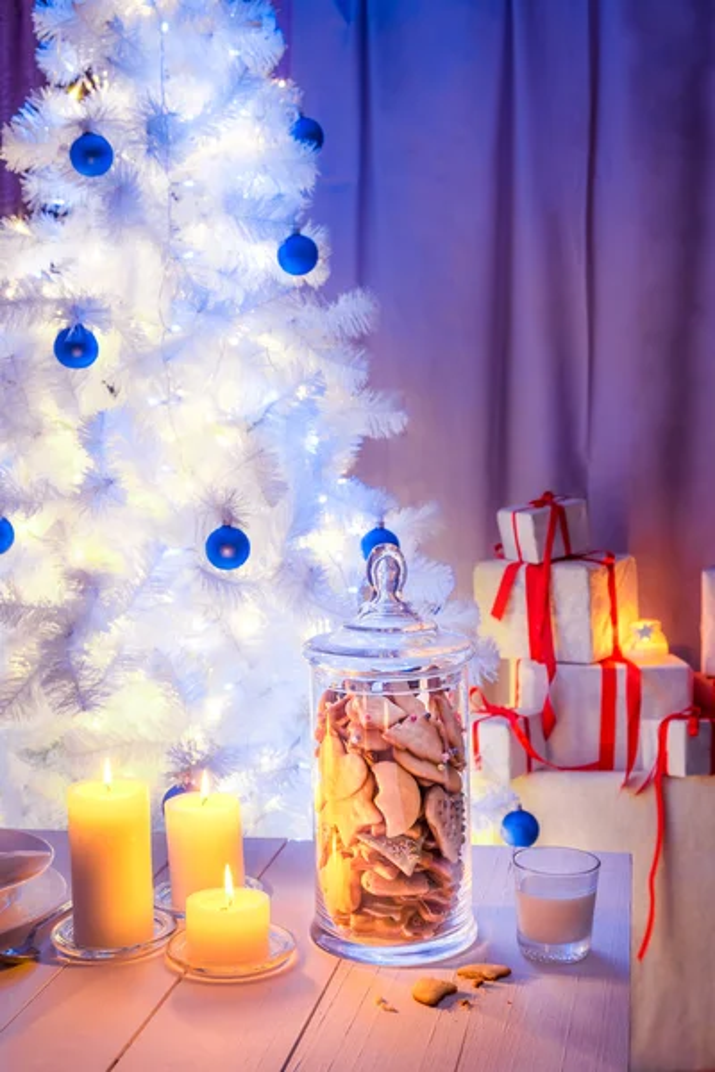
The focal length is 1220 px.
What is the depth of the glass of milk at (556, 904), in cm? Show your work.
Opposite edges: (556, 847), (556, 963)
Actual size ≈ 10.2 cm
Size in the image = 963 − 847 = 116 px
Depth = focal length × actual size / size in the image = 1220 × 10.2 / 116 = 107.3 cm
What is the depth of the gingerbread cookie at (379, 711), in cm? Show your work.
Opposite edges: (347, 706), (403, 717)
Actual size ≈ 5.1 cm
Size in the image = √((403 − 347)² + (717 − 706)²) = 57 px
Depth = focal length × actual size / size in the image = 1220 × 5.1 / 57 = 109.2 cm
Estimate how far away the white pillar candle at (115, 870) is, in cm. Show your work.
Opposite edges: (104, 767), (111, 949)
Actual size ≈ 16.5 cm
Size in the image = √((111 − 104)² + (949 − 767)²) = 182 px
Depth = focal length × actual size / size in the image = 1220 × 16.5 / 182 = 110.6 cm
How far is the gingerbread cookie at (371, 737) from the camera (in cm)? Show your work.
Opposite edges: (348, 735), (389, 747)
Actual size ≈ 3.7 cm
Size in the image = √((389 − 348)² + (747 − 735)²) = 43 px
Depth = focal length × actual size / size in the image = 1220 × 3.7 / 43 = 105.0 cm
